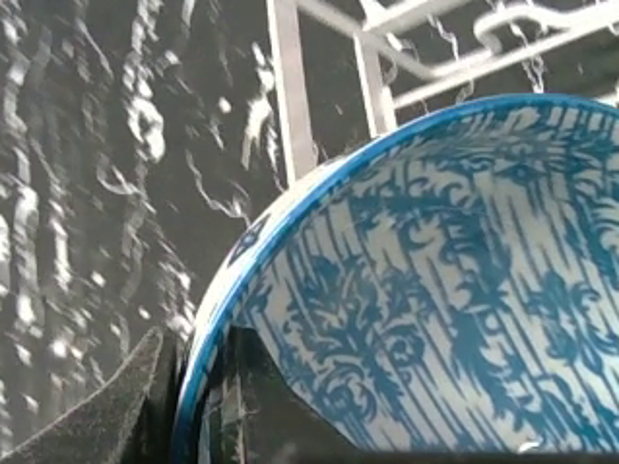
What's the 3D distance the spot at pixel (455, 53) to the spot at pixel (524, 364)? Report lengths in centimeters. 18.4 centimeters
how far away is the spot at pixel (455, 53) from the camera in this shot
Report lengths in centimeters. 33.2 centimeters
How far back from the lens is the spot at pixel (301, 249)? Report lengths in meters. 0.157 meters
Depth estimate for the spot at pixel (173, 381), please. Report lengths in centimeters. 12.3 centimeters
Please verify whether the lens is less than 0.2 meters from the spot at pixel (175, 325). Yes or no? no
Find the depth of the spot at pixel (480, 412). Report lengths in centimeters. 18.2 centimeters
